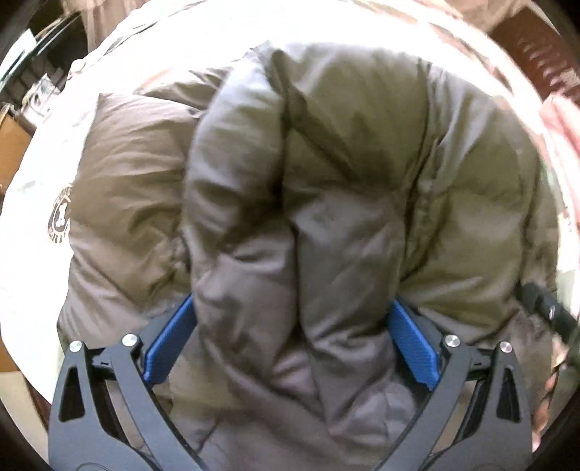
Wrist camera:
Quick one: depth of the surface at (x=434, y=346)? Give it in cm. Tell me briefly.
6.2cm.

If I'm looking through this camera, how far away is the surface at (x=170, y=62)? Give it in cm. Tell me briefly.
Roughly 20.4cm.

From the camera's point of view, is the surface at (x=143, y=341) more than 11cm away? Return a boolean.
False

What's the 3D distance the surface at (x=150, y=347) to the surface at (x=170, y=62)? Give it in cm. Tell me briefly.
About 32.5cm apart.

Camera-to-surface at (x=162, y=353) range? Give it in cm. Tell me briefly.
6.4cm from the camera.

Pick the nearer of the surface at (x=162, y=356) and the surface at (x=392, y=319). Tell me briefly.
The surface at (x=162, y=356), I think.

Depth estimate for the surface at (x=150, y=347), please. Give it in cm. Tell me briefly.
6.1cm from the camera.

